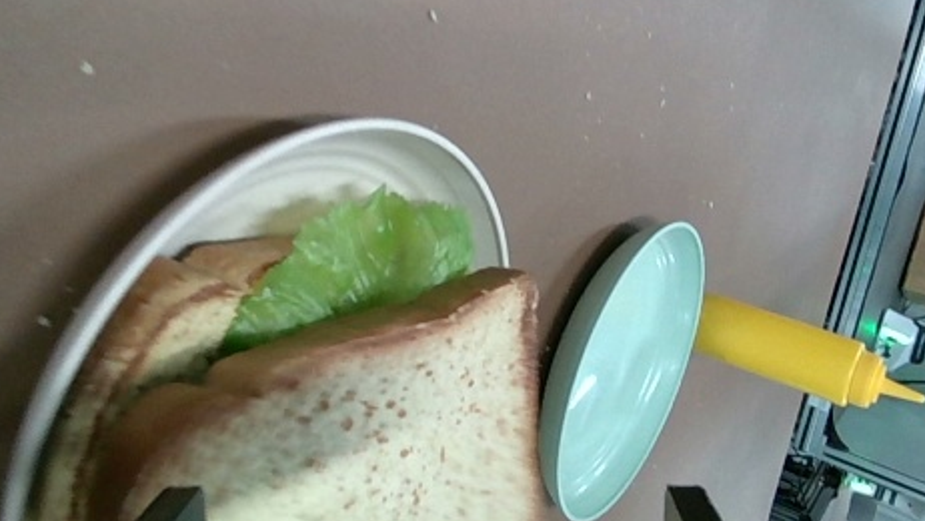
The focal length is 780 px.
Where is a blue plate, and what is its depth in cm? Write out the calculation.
Location: (625, 345)
Edges: (561, 509), (676, 223)
Apparent size = sqrt((676 - 561)**2 + (509 - 223)**2) = 308 px
Physical size ~ 19.3 cm
Depth = focal length * physical size / apparent size = 780 * 19.3 / 308 = 48.9 cm
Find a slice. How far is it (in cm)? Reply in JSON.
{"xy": [357, 449], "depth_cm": 20.9}
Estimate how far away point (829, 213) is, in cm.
111.5
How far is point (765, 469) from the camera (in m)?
1.287
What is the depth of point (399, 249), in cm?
25.2
